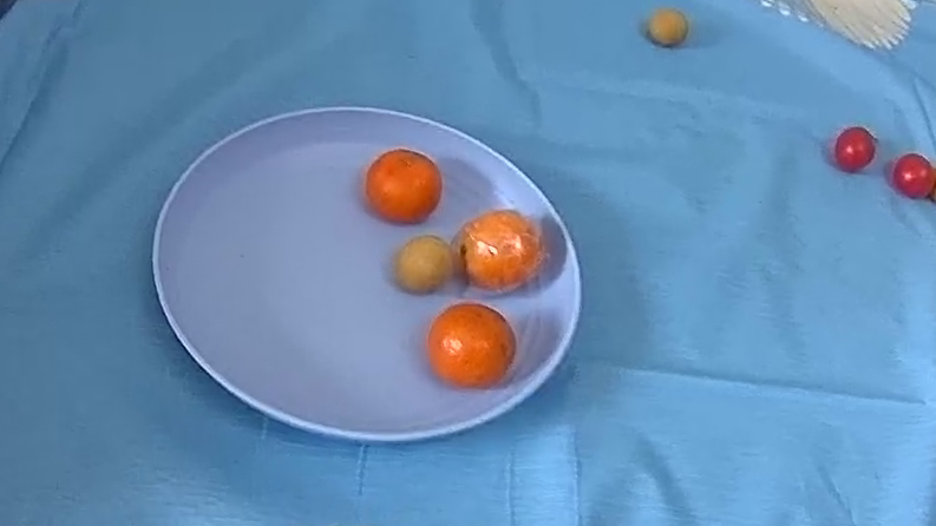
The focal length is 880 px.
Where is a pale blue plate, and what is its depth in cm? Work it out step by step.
Location: (276, 289)
Edge pixels: (155, 274), (578, 274)
Size in the image = 578 − 155 = 423 px
Physical size ≈ 19.8 cm
Depth = focal length × physical size ÷ size in the image = 880 × 19.8 ÷ 423 = 41.2 cm
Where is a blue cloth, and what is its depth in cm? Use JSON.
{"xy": [776, 412], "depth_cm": 40.4}
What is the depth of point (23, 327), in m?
0.386
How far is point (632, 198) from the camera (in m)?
0.474
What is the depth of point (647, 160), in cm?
49.2
